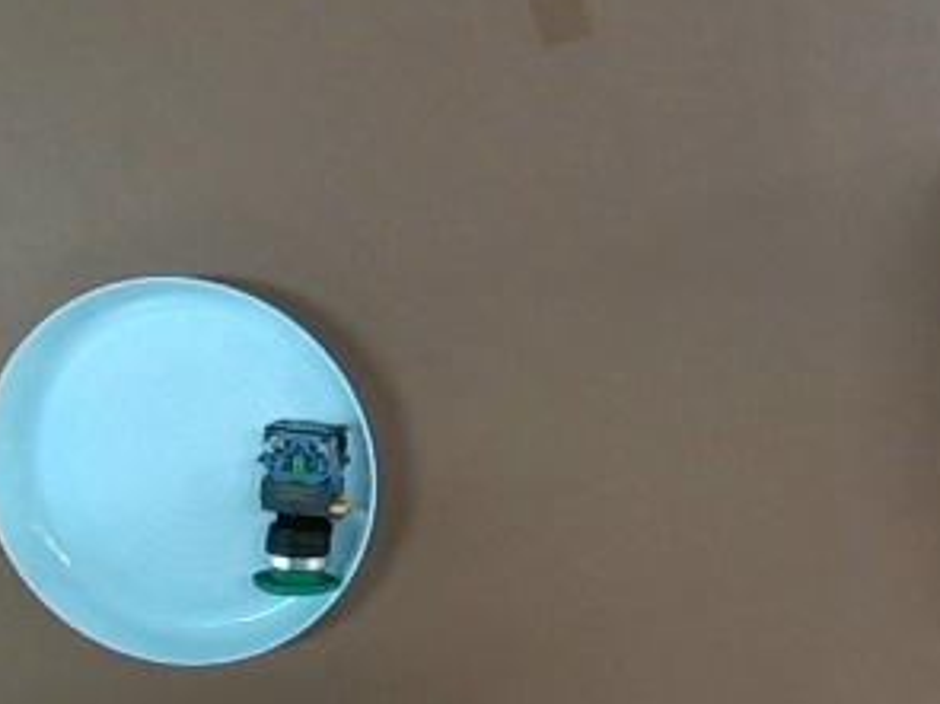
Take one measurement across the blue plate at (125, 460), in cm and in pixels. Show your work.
Physical size ~ 18.1 cm
Opposite edges: (180, 278), (180, 664)
Size in pixels = 664 - 278 = 386 px
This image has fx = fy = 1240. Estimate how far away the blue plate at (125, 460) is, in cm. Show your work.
Distance = focal length * physical size / size in pixels = 1240 * 18.1 / 386 = 58.1 cm
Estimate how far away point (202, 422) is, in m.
0.580
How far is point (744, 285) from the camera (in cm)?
56.9
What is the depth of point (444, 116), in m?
0.556
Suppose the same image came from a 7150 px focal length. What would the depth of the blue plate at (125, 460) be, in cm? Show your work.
Distance = focal length * physical size / size in pixels = 7150 * 18.1 / 386 = 335.3 cm
